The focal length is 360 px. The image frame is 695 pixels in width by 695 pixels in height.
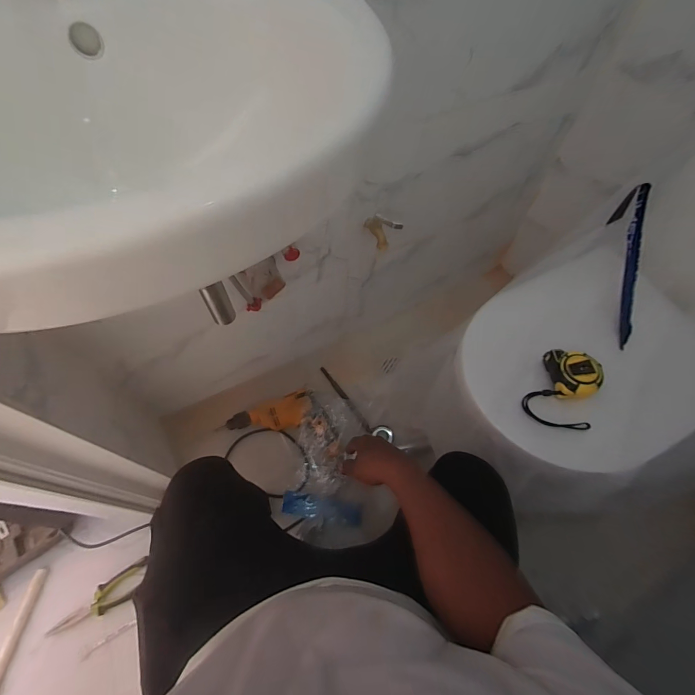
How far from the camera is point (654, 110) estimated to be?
0.799 meters

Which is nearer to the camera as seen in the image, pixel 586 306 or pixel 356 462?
pixel 356 462

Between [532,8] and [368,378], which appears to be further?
[368,378]

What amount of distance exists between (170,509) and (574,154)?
52.40 inches

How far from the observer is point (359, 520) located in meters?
0.855

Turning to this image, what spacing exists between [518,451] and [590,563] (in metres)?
0.432

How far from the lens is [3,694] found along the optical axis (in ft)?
2.317

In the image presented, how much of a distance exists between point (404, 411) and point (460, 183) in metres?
0.658

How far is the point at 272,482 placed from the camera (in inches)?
36.67

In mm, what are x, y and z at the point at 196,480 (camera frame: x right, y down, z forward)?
(-256, 225, 608)

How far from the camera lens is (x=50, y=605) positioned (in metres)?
0.783

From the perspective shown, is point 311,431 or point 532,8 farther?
point 311,431

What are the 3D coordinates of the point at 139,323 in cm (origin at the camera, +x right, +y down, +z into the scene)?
(-43.8, -5.0, 75.5)

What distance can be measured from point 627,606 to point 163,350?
1065mm

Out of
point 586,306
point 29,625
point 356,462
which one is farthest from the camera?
point 29,625

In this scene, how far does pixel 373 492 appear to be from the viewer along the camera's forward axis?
2.829 feet

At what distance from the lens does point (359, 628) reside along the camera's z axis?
13.51 inches

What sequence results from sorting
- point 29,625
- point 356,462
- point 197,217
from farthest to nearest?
point 29,625
point 356,462
point 197,217

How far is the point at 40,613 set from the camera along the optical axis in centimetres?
77.3

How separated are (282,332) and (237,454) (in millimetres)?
344

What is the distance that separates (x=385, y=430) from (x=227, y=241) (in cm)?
83.8

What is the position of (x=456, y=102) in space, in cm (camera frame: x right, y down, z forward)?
(19.8, -44.5, 65.2)

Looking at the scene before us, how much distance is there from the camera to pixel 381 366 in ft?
3.525
